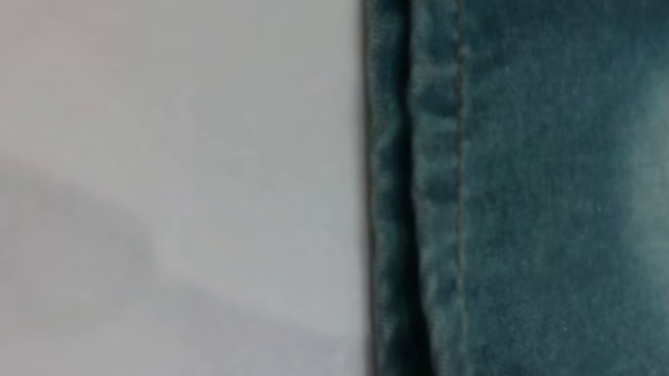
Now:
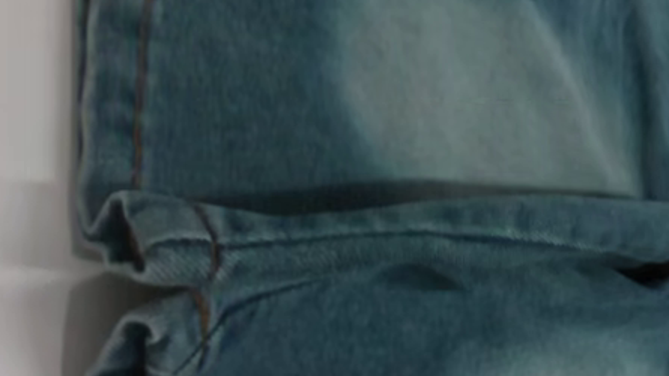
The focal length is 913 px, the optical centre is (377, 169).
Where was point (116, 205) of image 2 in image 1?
out of view
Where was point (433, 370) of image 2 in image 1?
[665, 14]
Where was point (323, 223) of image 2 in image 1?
out of view
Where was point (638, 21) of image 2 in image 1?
out of view
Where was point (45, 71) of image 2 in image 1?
out of view
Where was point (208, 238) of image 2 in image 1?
out of view
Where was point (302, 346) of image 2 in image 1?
out of view
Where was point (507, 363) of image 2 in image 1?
out of view
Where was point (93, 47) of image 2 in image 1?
out of view
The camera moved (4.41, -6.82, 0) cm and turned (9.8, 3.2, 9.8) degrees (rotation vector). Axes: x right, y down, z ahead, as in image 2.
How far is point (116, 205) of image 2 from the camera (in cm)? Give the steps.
Same point in image 1: out of view, so can't triangulate
Depth ~ 19.0 cm
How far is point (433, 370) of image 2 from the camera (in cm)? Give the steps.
Same point in image 1: (665, 14)
Lens distortion: small
Corrected for the turn = (665, 14) rotated by (-9.8, -3.2, -9.8) degrees = (589, 131)
Shift in y = 131 - 370 = -239 px
Pixels from centre = 131 - 169 = -38 px
Depth = (focal length * move down - pixels from centre * move ahead) / shift = (913 * (-6.82) - (-38) * 0) / (-239) = (-6226.66 - 0) / (-239) = -6226.66 / (-239) = 26.1 cm
